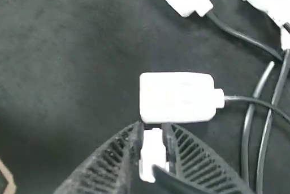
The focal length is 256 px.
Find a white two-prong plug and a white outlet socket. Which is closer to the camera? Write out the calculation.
White two-prong plug: at (152, 156), depth ≈ 11.8 cm
White outlet socket: at (176, 97), depth ≈ 16.5 cm
Compare the depths: 11.8 < 16.5
Answer: white two-prong plug
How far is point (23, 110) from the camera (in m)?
0.18
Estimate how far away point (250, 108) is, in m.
0.18
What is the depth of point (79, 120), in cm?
18.0
